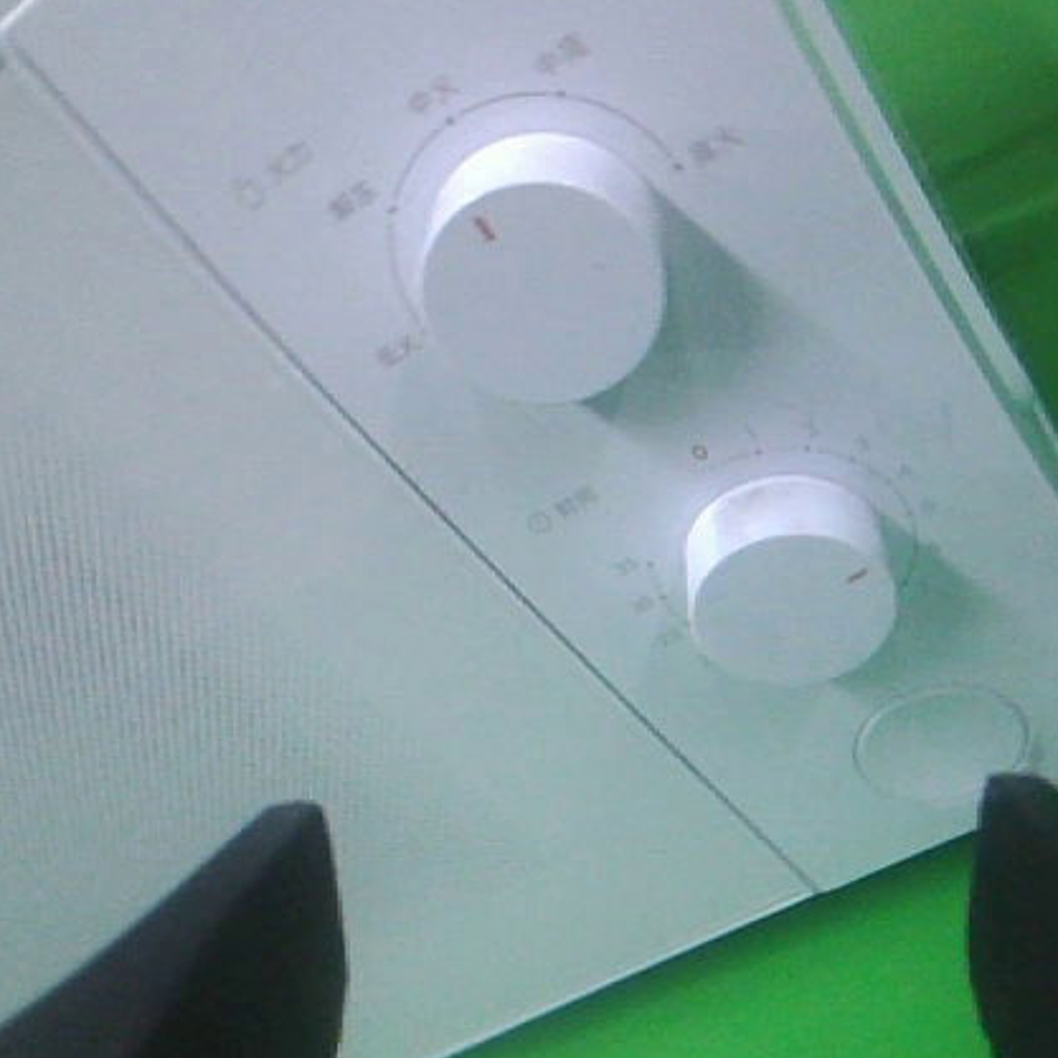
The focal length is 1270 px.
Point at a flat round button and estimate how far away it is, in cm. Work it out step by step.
Position in the image: (945, 739)
Endpoints: (855, 758), (1029, 736)
Span in pixels = sqrt((1029 - 855)^2 + (758 - 736)^2) = 175 px
Physical span: about 3.5 cm
Depth = focal length * physical span / span in pixels = 1270 * 3.5 / 175 = 25.4 cm
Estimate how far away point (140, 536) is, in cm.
22.6
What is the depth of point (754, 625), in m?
0.220
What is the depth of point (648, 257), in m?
0.182
